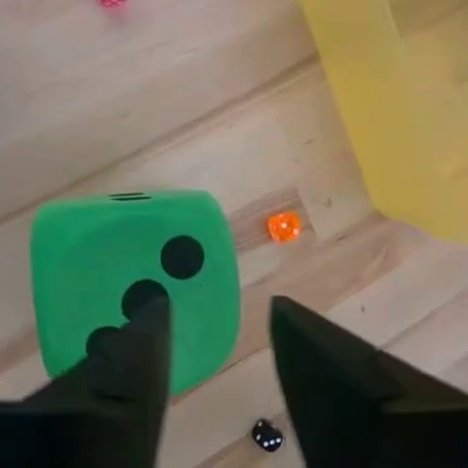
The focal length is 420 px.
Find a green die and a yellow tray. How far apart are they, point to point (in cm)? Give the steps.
Green die: pixel (125, 246), depth ≈ 15.2 cm
Yellow tray: pixel (463, 76), depth ≈ 27.1 cm
Difference across the image ≈ 23.0 cm
Depth difference = 27.1 − 15.2 = 11.9 cm
Total distance = √(difference across the image² + depth difference²) = √(23.0² + 11.9²) = 25.9 cm
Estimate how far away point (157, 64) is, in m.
0.222
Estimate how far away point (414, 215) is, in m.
0.238
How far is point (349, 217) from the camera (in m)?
0.265
